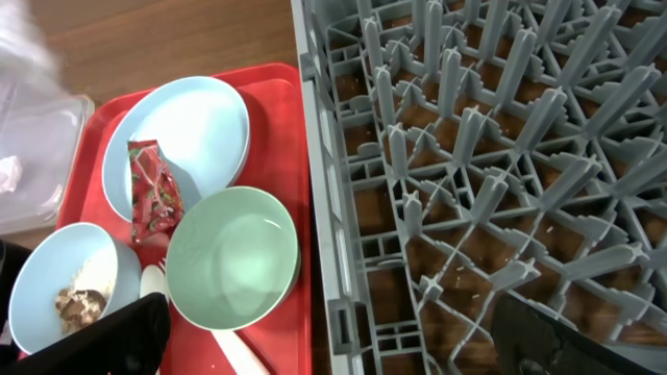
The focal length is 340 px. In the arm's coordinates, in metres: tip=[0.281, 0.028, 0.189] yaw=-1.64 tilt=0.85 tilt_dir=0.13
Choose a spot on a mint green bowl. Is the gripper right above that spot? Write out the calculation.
Mint green bowl: pixel (231, 255)
Where the gripper would land: (383, 322)
Error right in the image ≈ -0.142 m
Error up in the image ≈ 0.058 m
Image right, in the arm's axes = (cos(yaw), sin(yaw)) = (cos(-1.64), sin(-1.64)) = (-0.069, -0.998)
Image up, in the arm's axes = (-sin(yaw), cos(yaw)) = (0.998, -0.069)
Move = error right * image right + error up * image up = -0.142 * (-0.069, -0.998) + 0.058 * (0.998, -0.069) = (0.068, 0.138) m
Goal = tip + move = (0.281, 0.028) + (0.068, 0.138) = (0.349, 0.166) m
Distance to move = sqrt(0.068^2 + 0.138^2) = 0.154 m
Lined up (within 0.02 m)? 0.154 >= 0.02, so no
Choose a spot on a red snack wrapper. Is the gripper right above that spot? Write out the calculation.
Red snack wrapper: pixel (152, 193)
Where the gripper would land: (383, 322)
Error right in the image ≈ -0.226 m
Error up in the image ≈ 0.120 m
Image right, in the arm's axes = (cos(yaw), sin(yaw)) = (cos(-1.64), sin(-1.64)) = (-0.069, -0.998)
Image up, in the arm's axes = (-sin(yaw), cos(yaw)) = (0.998, -0.069)
Move = error right * image right + error up * image up = -0.226 * (-0.069, -0.998) + 0.120 * (0.998, -0.069) = (0.135, 0.217) m
Goal = tip + move = (0.281, 0.028) + (0.135, 0.217) = (0.416, 0.245) m
Distance to move = sqrt(0.135^2 + 0.217^2) = 0.256 m
Lined up (within 0.02 m)? 0.256 >= 0.02, so no
